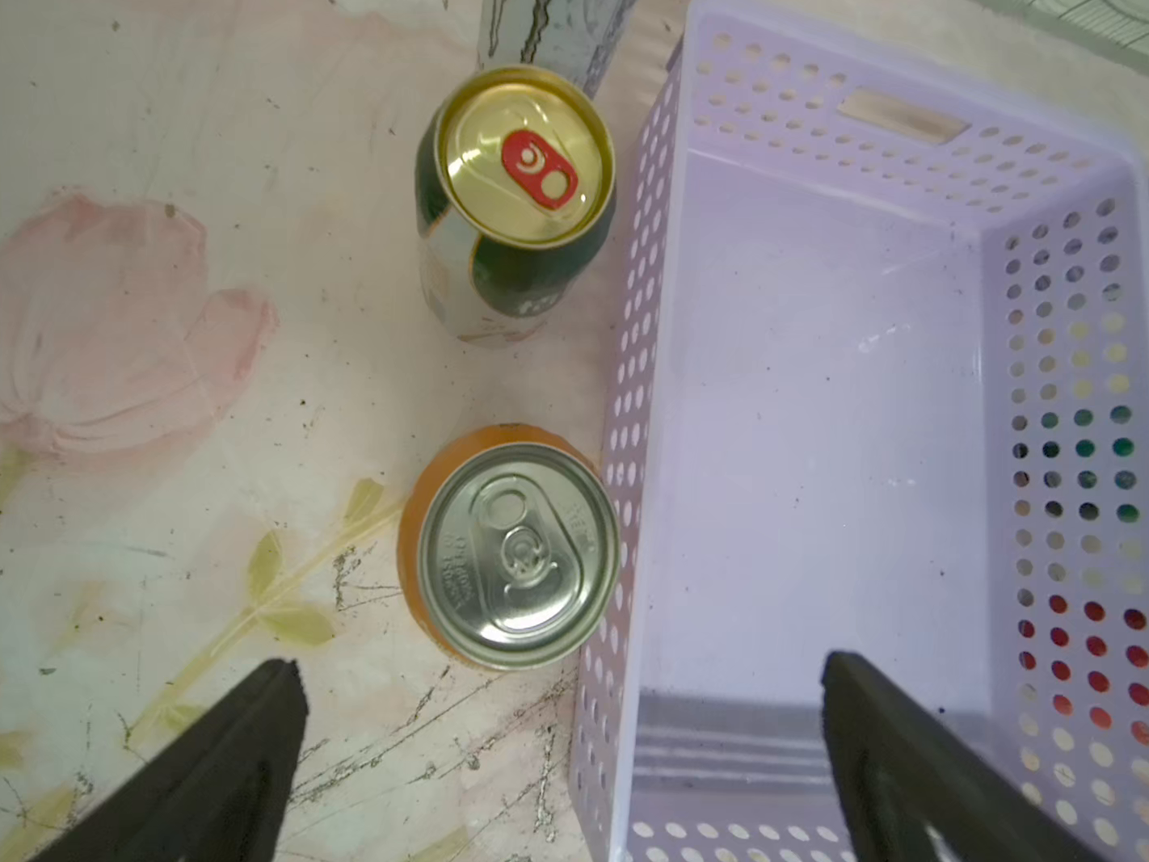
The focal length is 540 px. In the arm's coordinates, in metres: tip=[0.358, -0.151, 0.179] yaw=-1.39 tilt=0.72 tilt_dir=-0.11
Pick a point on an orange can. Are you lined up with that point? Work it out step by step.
Orange can: pixel (519, 554)
Going straight down, the gripper lands at: (516, 629)
Gap right in the picture ≈ 0.000 m
Gap up in the picture ≈ 0.017 m
Picture right, in the arm's axes = (cos(yaw), sin(yaw)) = (cos(-1.39), sin(-1.39)) = (0.180, -0.984)
Picture up, in the arm's axes = (-sin(yaw), cos(yaw)) = (0.984, 0.180)
Move = gap right * picture right + gap up * picture up = 0.000 * (0.180, -0.984) + 0.017 * (0.984, 0.180) = (0.017, 0.003) m
Target = tip + move = (0.358, -0.151) + (0.017, 0.003) = (0.375, -0.148) m
Length of the move = sqrt(0.017^2 + 0.003^2) = 0.017 m
Lined up (within 0.02 m)? 0.017 < 0.02, so yes
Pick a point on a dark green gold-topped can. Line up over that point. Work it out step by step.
Dark green gold-topped can: pixel (519, 191)
Going straight down, the gripper lands at: (516, 629)
Gap right in the picture ≈ -0.002 m
Gap up in the picture ≈ 0.114 m
Picture right, in the arm's axes = (cos(yaw), sin(yaw)) = (cos(-1.39), sin(-1.39)) = (0.180, -0.984)
Picture up, in the arm's axes = (-sin(yaw), cos(yaw)) = (0.984, 0.180)
Move = gap right * picture right + gap up * picture up = -0.002 * (0.180, -0.984) + 0.114 * (0.984, 0.180) = (0.112, 0.022) m
Target = tip + move = (0.358, -0.151) + (0.112, 0.022) = (0.470, -0.129) m
Length of the move = sqrt(0.112^2 + 0.022^2) = 0.114 m
Lined up already (within 0.02 m)? 0.114 >= 0.02, so no
